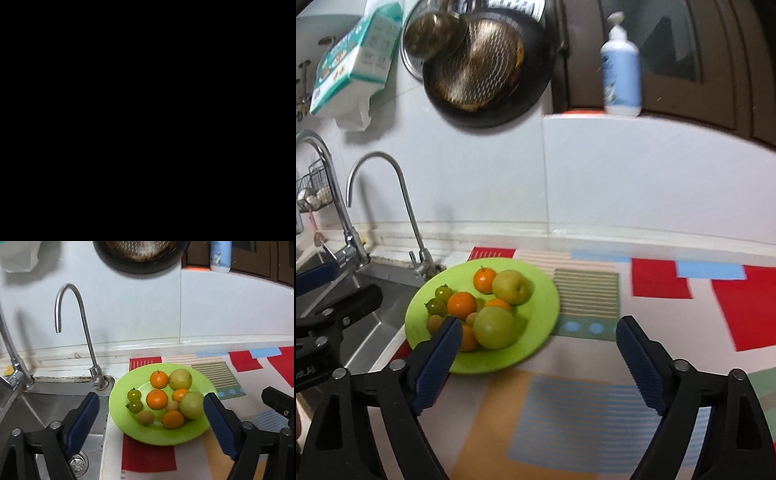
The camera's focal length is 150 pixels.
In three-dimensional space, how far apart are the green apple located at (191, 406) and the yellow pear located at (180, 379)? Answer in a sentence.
The direct distance between the green apple located at (191, 406) and the yellow pear located at (180, 379) works out to 7.4 centimeters.

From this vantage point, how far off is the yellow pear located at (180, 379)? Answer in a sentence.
The yellow pear located at (180, 379) has a depth from the camera of 30.3 centimeters.

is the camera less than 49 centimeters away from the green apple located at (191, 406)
Yes

